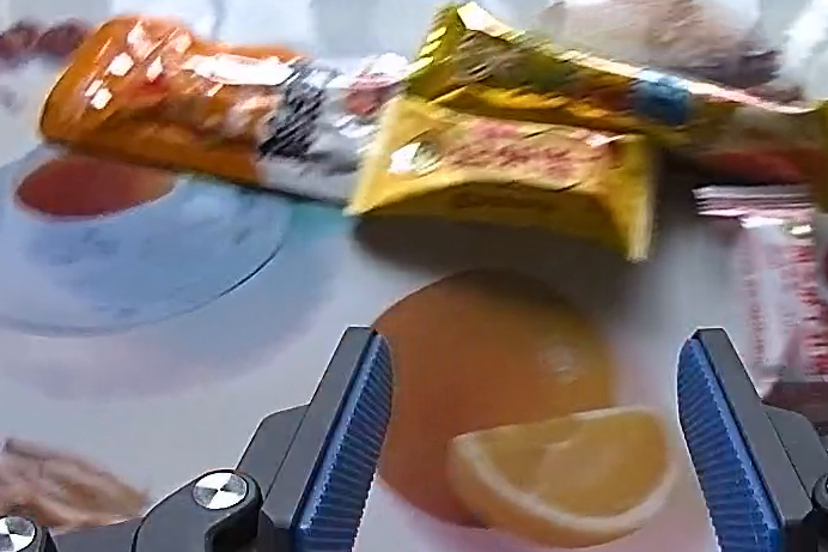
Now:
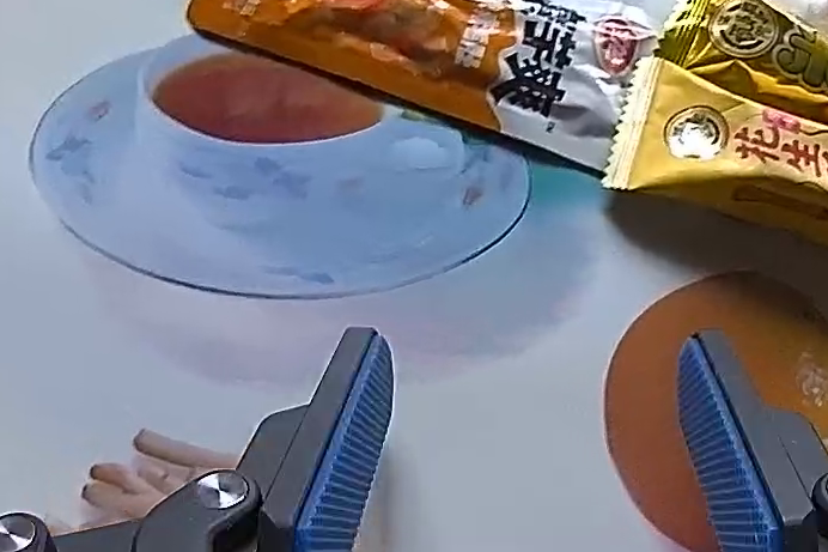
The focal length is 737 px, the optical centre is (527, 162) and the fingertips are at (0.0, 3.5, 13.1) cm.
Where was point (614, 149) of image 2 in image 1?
[357, 181]
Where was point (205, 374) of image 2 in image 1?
[47, 393]
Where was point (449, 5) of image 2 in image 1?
[219, 88]
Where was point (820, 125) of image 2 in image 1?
[542, 126]
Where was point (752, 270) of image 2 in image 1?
[489, 265]
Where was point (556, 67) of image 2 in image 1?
[307, 122]
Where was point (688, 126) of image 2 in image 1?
[412, 151]
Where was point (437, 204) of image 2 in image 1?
[213, 247]
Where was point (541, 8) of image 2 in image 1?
[299, 75]
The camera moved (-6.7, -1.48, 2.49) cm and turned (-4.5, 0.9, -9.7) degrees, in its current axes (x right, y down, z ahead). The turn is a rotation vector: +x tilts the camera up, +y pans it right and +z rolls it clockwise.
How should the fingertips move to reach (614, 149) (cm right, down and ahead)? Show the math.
Match in image 1: (357, 181)
Lens distortion: small
Without the rotation = (357, 181) rotated by (4.5, -0.9, 9.7) degrees = (348, 93)
Disparity in x = 348 - 614 = -266 px
Pixels from centre = 348 - 527 = -179 px
Depth = (focal length * move right - pixels from centre * move ahead) / disparity = (737 * (-6.7) - (-179) * 2.49) / (-266) = (-4937.9 - (-445.71)) / (-266) = -4492.19 / (-266) = 16.9 cm
Right of the camera = (x - centre x) * depth / focal length = (614 - 527) * 16.9 / 737 = 2.0 cm
Down from the camera = (y - centre y) * depth / focal length = (149 - 162) * 16.9 / 737 = -0.3 cm
Offset = (right, down, depth) - fingertips = (2.0, -0.3, 16.9) - (0.0, 3.5, 13.1) = (2.0, -3.8, 3.8) cm
Between the fingers? no
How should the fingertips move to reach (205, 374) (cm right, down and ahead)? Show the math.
Match in image 1: (47, 393)
Lens distortion: too large to triangulate
Depth by eye ~ 12.3 cm
Right of the camera ~ -6.0 cm
Down from the camera ~ 3.9 cm
Offset = (right, down, depth) - fingertips = (-6.0, 3.9, 12.3) - (0.0, 3.5, 13.1) = (-6.0, 0.4, -0.8) cm
Between the fingers? no
